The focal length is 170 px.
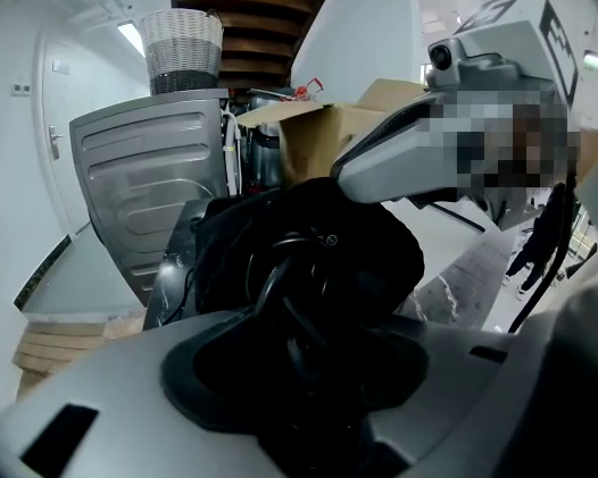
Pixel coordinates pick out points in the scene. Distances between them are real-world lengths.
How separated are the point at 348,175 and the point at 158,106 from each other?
584 millimetres

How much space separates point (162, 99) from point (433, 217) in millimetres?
839

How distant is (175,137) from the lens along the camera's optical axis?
385 millimetres

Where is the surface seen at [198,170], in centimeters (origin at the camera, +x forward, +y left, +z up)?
(46.6, 31.7, 21.0)

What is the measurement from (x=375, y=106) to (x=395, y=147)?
3.661ft

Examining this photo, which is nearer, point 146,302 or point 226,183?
point 226,183

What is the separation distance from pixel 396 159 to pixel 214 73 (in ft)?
3.02

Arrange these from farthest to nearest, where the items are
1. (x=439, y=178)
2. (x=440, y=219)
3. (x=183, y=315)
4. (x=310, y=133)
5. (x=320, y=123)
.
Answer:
(x=310, y=133) → (x=320, y=123) → (x=440, y=219) → (x=183, y=315) → (x=439, y=178)

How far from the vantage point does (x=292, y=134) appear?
67.3 centimetres

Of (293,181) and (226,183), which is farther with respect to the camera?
(293,181)

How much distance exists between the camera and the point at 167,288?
0.17 metres

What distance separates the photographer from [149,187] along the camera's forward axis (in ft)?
1.38

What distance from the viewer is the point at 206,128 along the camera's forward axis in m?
0.41

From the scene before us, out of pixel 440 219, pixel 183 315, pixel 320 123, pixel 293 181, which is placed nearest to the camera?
pixel 183 315

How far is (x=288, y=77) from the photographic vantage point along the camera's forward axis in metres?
1.68

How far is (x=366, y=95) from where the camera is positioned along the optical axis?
2.798ft

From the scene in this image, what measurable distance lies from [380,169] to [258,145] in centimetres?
151.2

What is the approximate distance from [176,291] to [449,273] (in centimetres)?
36.7

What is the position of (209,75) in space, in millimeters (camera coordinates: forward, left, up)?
(494, 382, 693)

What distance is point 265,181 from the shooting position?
1.44m

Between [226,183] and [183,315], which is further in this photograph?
[226,183]

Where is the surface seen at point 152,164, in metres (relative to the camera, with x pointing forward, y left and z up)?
(0.393, 0.442, 0.218)

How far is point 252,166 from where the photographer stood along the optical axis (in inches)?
56.60
